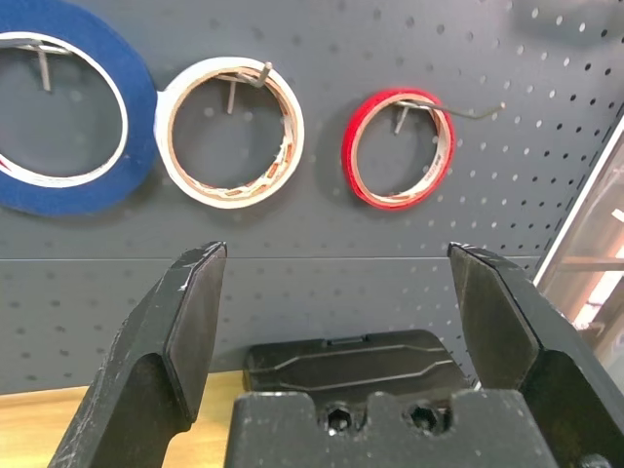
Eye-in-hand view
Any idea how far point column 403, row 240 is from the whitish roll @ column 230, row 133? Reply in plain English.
Roughly 6.9 inches in a straight line.
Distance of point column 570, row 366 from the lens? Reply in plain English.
Roughly 2.9 inches from the viewpoint.
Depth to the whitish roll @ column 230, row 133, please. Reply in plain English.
9.9 inches.
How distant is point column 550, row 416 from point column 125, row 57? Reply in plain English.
Around 9.4 inches, point to point.
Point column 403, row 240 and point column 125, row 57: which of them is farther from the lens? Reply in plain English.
Point column 403, row 240, I'd say.
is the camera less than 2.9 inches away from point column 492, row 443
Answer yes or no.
yes
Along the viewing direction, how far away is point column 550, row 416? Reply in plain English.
Maybe 3.1 inches.
